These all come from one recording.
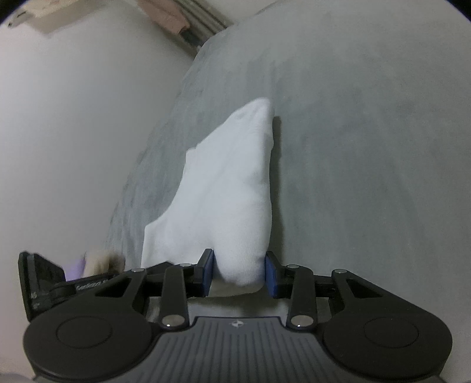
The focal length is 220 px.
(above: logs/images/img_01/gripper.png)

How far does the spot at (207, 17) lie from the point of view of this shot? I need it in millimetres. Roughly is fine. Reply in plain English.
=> 1700 mm from the camera.
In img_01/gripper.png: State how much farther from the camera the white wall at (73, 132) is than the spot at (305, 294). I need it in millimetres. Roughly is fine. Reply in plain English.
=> The white wall at (73, 132) is 986 mm farther back.
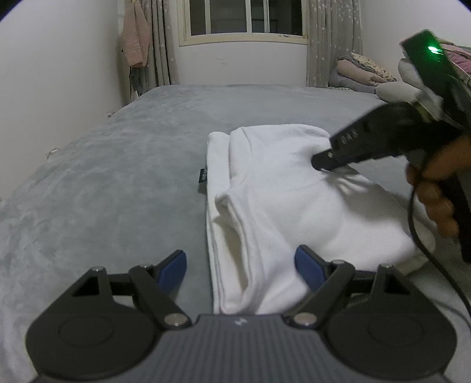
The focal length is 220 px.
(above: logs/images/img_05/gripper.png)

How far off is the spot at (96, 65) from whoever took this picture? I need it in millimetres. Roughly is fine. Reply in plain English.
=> Estimated at 1318 mm.
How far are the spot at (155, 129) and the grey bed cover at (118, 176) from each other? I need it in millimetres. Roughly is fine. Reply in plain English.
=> roughly 216 mm
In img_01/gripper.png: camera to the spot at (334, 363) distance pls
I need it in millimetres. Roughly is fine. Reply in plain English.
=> Approximately 42 mm.
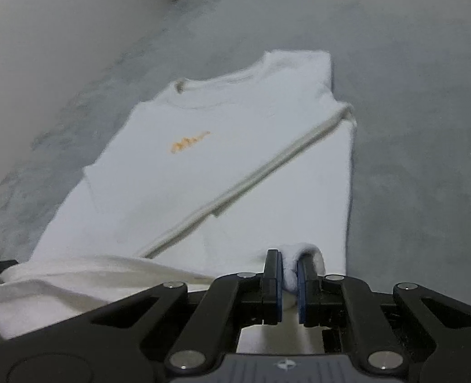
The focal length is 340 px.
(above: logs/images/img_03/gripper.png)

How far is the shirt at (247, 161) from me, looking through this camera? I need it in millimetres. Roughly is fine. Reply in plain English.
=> It's 288 mm away.
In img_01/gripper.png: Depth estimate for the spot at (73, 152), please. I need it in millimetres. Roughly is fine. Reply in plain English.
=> The camera is 1046 mm from the spot at (73, 152).
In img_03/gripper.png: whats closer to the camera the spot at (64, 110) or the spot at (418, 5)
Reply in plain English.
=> The nearer one is the spot at (418, 5).
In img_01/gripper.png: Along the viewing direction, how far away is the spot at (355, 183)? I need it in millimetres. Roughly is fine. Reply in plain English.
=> Its depth is about 166 mm.
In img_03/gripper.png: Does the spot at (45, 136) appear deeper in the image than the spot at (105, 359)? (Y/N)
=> Y.
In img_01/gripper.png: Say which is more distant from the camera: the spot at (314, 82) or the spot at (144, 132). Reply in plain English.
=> the spot at (144, 132)
